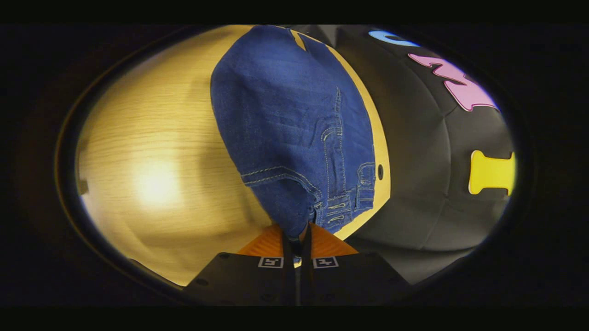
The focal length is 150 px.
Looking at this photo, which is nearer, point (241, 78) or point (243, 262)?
point (243, 262)

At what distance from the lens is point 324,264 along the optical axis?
6.6cm

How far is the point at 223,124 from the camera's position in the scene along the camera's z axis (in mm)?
123

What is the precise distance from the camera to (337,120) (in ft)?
0.71

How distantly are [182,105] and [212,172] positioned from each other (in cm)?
8.7

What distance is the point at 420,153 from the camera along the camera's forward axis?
1.074 ft

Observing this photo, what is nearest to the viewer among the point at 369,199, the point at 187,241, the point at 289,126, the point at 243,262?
the point at 243,262

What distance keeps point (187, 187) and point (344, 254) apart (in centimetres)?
13.7

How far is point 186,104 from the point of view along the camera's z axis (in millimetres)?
102

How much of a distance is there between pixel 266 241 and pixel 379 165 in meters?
0.39

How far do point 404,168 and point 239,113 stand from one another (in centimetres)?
49.3

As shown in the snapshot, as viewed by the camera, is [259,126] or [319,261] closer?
[319,261]

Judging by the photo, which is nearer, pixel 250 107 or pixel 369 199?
pixel 250 107

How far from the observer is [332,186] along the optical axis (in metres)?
0.20

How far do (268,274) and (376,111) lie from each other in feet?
1.88

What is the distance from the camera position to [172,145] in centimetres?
9.6

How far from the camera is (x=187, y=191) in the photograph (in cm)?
10.3

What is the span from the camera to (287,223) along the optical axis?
127mm

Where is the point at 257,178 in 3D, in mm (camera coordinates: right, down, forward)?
(-36, 10, 137)

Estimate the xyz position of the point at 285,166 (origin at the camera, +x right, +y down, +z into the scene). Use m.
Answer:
(-0.010, -0.003, 0.148)

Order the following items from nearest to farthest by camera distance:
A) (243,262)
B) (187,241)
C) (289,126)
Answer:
(243,262)
(187,241)
(289,126)

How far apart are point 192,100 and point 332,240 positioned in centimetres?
19.5

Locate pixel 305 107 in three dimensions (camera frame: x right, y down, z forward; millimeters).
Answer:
(14, -93, 177)
